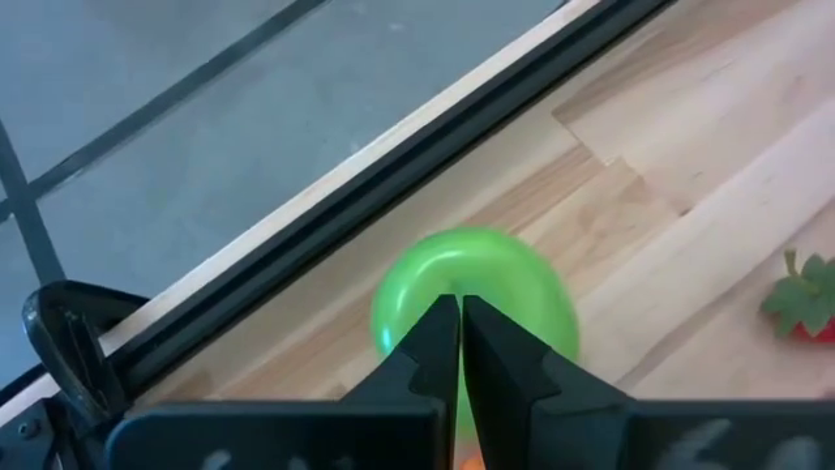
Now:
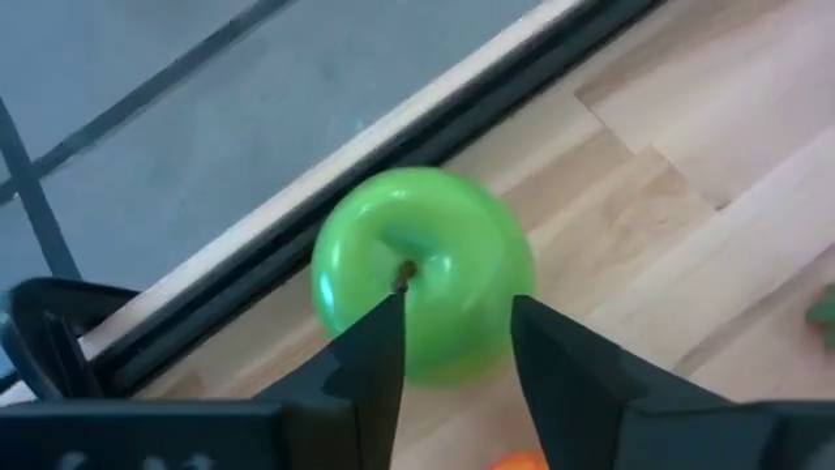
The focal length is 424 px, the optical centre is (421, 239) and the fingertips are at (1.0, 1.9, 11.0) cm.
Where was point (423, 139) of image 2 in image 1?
[413, 156]
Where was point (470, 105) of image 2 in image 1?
[457, 125]
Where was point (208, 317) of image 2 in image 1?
[217, 317]
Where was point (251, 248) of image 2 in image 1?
[259, 253]
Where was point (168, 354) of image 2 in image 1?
[178, 353]
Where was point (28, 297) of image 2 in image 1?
[51, 297]
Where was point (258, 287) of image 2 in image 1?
[264, 290]
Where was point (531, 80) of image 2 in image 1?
[512, 102]
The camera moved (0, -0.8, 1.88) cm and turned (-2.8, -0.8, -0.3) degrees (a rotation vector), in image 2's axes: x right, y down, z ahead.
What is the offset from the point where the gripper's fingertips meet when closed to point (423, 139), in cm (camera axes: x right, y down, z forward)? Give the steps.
Match in image 1: (413, 156)
Lens distortion: small
Corrected for the turn = (413, 156) rotated by (2.8, 0.8, 0.3) degrees = (419, 134)
Shift in y = 134 − 139 = -5 px, too small to triangulate
Depth ≈ 19.7 cm
Right of the camera = (x − centre x) × depth / focal length = (423 − 421) × 19.7 / 424 = 0.1 cm
Down from the camera = (y − centre y) × depth / focal length = (139 − 239) × 19.7 / 424 = -4.6 cm
From the fingertips = (right, down, depth) − fingertips = (0.1, -4.6, 19.7) − (1.0, 1.9, 11.0) = (-0.9, -6.5, 8.7) cm
Between the fingers? no
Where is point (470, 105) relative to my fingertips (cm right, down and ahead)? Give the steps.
Match in image 1: (457, 125)
Lens distortion: small
Corrected for the turn = (457, 125) rotated by (2.8, 0.8, 0.3) degrees = (464, 103)
Shift in x = 464 − 470 = -6 px, too small to triangulate
Depth ≈ 19.9 cm
Right of the camera = (x − centre x) × depth / focal length = (470 − 421) × 19.9 / 424 = 2.3 cm
Down from the camera = (y − centre y) × depth / focal length = (105 − 239) × 19.9 / 424 = -6.3 cm
From the fingertips = (right, down, depth) − fingertips = (2.3, -6.3, 19.9) − (1.0, 1.9, 11.0) = (1.3, -8.2, 8.9) cm
Between the fingers? no
